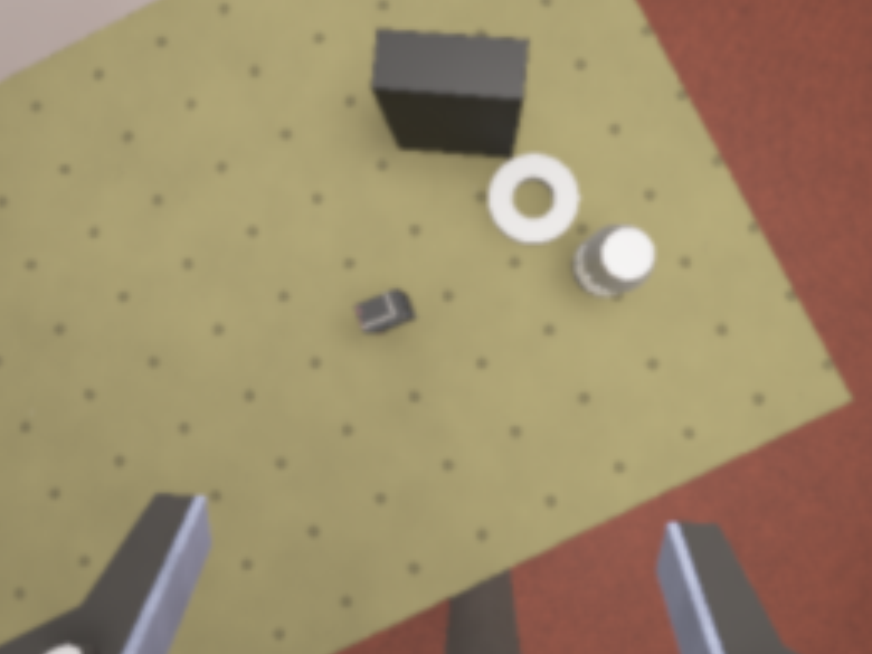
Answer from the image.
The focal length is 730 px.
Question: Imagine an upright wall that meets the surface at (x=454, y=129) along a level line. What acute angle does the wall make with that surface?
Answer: around 0 degrees

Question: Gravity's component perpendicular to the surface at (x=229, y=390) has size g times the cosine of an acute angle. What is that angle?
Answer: around 0 degrees

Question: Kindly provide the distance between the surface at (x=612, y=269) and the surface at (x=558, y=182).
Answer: around 11 cm

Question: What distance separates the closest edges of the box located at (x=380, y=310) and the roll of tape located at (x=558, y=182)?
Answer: around 8 cm

